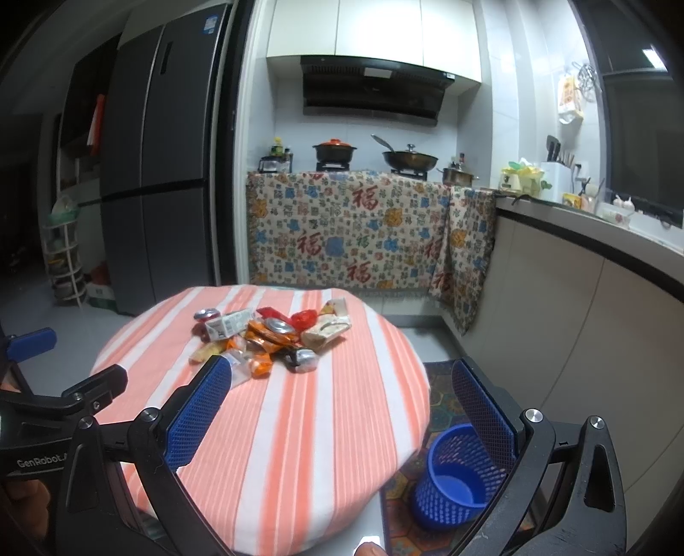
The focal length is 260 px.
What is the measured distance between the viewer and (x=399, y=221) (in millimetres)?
1181

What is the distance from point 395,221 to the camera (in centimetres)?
118.2

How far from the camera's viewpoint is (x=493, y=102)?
1.011 m

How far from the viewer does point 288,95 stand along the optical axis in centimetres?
143.9

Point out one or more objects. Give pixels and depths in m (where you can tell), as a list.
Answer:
- patterned mat (445, 402): 0.932 m
- blue mesh bin (453, 479)

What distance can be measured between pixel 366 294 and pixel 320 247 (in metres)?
0.341

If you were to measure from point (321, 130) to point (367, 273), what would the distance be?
3.391 feet

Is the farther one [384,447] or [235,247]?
[235,247]

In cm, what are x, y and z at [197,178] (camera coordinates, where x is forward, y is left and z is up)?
(106.1, 67.3, 50.0)

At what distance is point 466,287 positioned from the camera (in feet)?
3.416

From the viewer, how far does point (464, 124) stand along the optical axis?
4.541 feet

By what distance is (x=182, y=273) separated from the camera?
1.235m

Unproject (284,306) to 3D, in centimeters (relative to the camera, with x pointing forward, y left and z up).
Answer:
(65.9, 13.7, -5.9)

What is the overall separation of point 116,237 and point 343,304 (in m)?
1.498

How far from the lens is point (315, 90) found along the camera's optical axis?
4.350 ft

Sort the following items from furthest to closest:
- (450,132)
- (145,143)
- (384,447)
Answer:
(450,132)
(145,143)
(384,447)

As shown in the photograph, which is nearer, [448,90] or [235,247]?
[235,247]

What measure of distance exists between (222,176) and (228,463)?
3.739 ft
